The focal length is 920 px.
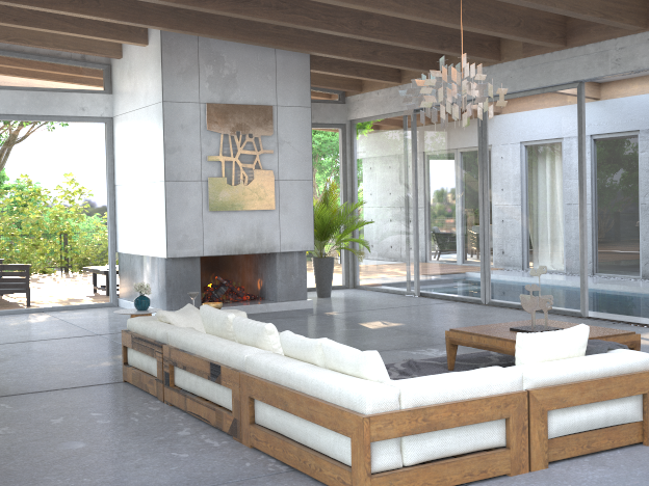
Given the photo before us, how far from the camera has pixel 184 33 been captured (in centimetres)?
1085

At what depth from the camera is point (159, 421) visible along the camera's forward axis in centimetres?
606

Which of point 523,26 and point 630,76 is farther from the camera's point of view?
point 630,76

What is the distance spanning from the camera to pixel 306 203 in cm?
1224

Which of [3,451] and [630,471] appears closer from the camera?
[630,471]

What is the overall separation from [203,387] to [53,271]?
7451mm

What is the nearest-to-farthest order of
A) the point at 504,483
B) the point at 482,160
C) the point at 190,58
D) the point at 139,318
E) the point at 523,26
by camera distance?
the point at 504,483 → the point at 139,318 → the point at 523,26 → the point at 190,58 → the point at 482,160

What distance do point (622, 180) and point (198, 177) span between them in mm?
7750

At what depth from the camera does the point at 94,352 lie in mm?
9021

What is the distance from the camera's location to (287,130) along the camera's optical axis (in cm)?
1208

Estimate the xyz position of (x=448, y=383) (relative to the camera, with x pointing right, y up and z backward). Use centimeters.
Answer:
(61, -68, -448)

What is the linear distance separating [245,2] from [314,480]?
21.0 feet

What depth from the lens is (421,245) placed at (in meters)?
13.5

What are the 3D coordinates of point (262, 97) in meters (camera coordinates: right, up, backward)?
(-0.80, 1.88, -11.89)

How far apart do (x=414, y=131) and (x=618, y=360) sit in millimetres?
8655

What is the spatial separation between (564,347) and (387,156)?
30.2 ft

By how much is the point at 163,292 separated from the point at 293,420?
694 cm

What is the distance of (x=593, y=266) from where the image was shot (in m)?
16.1

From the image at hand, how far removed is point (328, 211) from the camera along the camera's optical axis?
13750 millimetres

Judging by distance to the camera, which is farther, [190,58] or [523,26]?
[190,58]

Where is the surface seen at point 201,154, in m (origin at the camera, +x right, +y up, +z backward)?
(-1.53, 1.11, -11.51)

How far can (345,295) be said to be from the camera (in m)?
13.9

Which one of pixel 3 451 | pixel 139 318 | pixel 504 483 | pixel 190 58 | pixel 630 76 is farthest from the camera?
pixel 630 76
